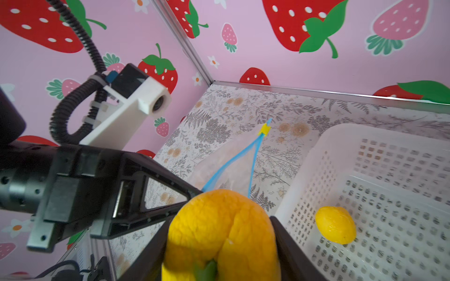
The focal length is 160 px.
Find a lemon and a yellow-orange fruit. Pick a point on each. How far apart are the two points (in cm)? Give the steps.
Lemon: at (335, 225), depth ≈ 24.0 cm
Yellow-orange fruit: at (219, 219), depth ≈ 7.2 cm
Gap across the image ≈ 19.5 cm
Depth gap = 24.0 - 7.2 = 16.8 cm
Distance = √(gap across the image² + depth gap²) = √(19.5² + 16.8²) = 25.7 cm
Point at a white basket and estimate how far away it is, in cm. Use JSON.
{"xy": [316, 150], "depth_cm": 26.2}
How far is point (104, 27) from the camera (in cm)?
52.5
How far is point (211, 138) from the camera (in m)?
0.571
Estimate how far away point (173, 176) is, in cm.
14.9
